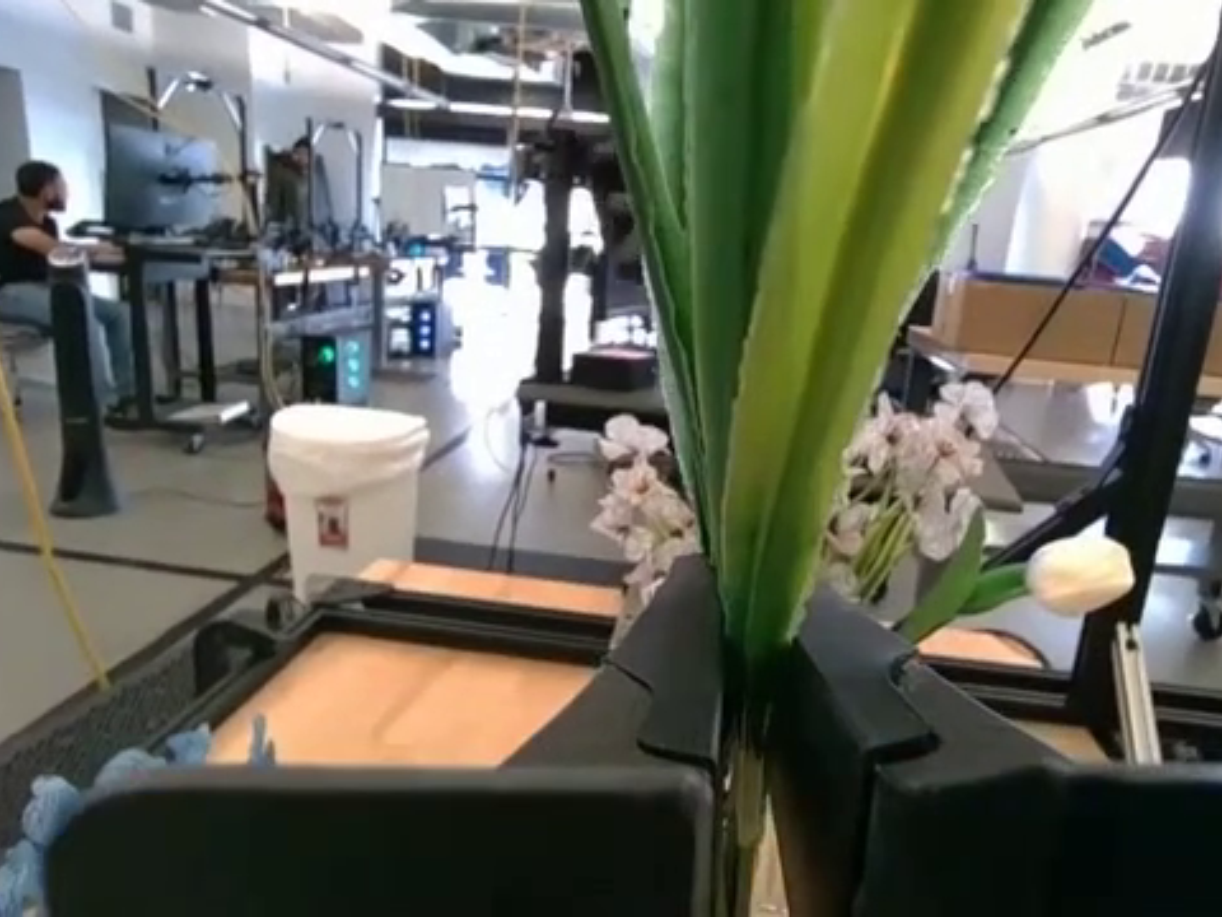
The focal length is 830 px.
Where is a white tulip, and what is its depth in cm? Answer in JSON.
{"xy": [1080, 571], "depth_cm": 36.1}
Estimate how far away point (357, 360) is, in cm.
476.8
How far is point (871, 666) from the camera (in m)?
0.074
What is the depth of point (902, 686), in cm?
7.0
